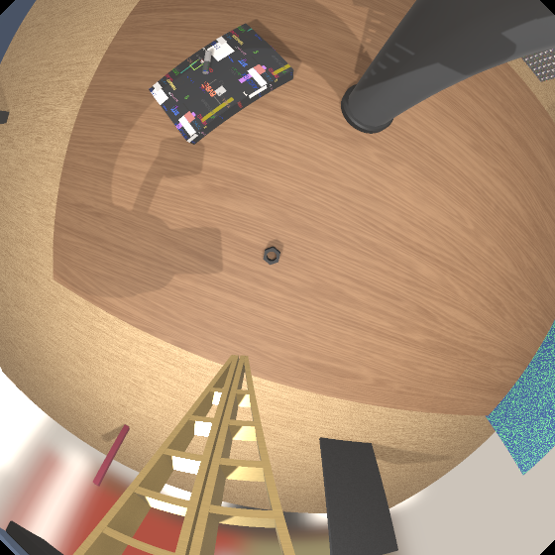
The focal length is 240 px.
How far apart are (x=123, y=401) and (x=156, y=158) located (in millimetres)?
2533

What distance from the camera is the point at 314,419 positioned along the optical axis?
1780mm

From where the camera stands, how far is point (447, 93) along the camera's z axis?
0.909ft

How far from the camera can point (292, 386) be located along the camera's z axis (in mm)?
494

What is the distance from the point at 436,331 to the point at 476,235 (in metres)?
0.229

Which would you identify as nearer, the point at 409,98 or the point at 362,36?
the point at 409,98

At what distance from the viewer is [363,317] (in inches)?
17.03

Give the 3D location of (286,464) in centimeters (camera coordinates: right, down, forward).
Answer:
(10.5, 208.8, 208.6)

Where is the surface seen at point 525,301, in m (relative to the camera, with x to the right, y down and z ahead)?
(0.715, 0.070, 0.413)

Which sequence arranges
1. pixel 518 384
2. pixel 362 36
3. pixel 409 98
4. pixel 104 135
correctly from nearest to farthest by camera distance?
pixel 409 98 → pixel 362 36 → pixel 104 135 → pixel 518 384

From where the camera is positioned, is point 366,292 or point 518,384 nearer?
point 366,292

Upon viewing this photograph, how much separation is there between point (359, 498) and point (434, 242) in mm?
2142

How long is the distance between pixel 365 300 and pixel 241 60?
468mm

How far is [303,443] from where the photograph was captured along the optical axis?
191.9 cm

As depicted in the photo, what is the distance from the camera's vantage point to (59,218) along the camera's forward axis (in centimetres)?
37.8

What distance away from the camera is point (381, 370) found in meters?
0.476

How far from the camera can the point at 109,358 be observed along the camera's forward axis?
1.659 m

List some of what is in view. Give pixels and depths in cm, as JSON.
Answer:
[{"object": "book", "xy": [224, 84], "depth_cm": 27.4}, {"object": "battery", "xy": [206, 62], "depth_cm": 25.1}, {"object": "nut", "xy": [270, 260], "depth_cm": 39.2}]
